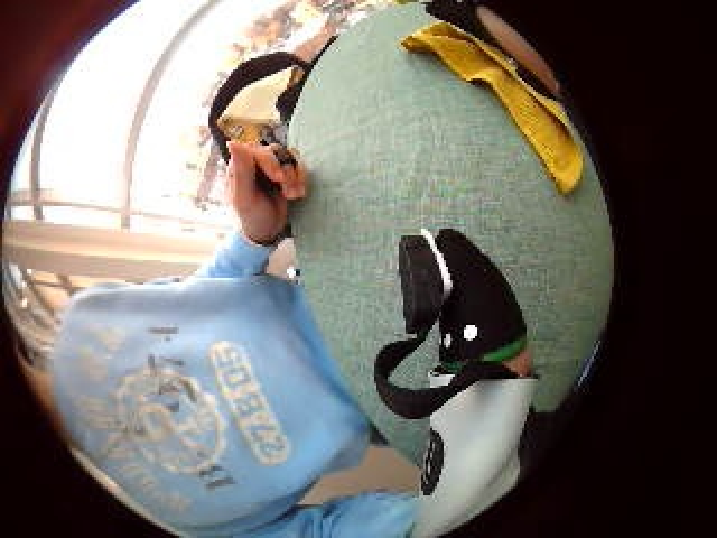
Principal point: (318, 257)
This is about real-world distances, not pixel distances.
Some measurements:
distance from the point at (283, 326) to the point at (435, 124): 30.5 centimetres
viewer distance to the point at (283, 326): 24.9 centimetres
the point at (435, 124) distance from viewpoint: 10.9 centimetres
depth of the point at (261, 411): 14.1 centimetres
range the point at (337, 198) to the point at (379, 261): 8.0 centimetres
closer to viewer the point at (379, 261) vs the point at (305, 267): the point at (379, 261)
the point at (261, 225) depth: 21.1 centimetres
